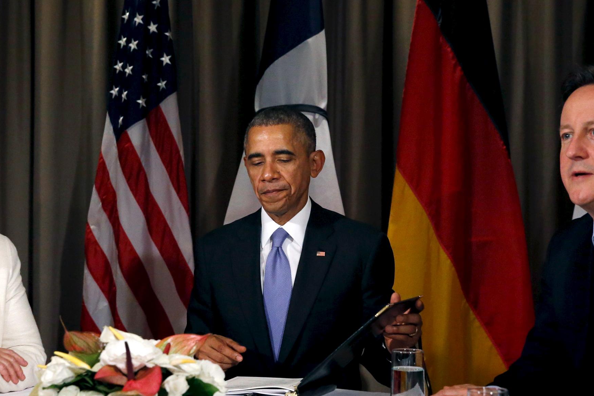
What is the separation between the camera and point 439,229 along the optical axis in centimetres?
329

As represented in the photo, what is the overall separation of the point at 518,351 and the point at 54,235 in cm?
232

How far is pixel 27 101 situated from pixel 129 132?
834 mm

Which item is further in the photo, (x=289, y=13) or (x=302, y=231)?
(x=289, y=13)

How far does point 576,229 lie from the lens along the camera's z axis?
224cm

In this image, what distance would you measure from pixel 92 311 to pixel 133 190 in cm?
59

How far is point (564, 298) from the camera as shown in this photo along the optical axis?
213cm

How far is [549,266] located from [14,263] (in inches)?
70.1

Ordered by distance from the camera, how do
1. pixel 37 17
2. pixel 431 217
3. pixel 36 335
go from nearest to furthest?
pixel 36 335 < pixel 431 217 < pixel 37 17

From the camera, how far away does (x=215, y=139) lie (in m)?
3.86

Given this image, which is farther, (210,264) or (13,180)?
(13,180)

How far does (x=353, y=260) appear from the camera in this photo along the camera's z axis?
9.27 feet

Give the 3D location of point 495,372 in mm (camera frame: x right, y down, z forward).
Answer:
(822, 727, 3244)

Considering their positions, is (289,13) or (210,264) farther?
(289,13)

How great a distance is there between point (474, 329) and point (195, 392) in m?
2.03

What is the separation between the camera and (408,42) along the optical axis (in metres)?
3.81

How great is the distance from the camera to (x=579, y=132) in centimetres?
213

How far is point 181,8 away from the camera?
3981 mm

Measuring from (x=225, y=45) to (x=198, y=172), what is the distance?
0.66 m

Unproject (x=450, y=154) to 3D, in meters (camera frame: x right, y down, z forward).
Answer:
(0.64, -0.18, 3.28)

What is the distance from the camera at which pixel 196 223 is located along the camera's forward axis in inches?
155

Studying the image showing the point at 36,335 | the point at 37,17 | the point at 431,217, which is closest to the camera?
the point at 36,335

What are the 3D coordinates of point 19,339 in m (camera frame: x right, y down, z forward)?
(-0.93, 0.47, 2.54)
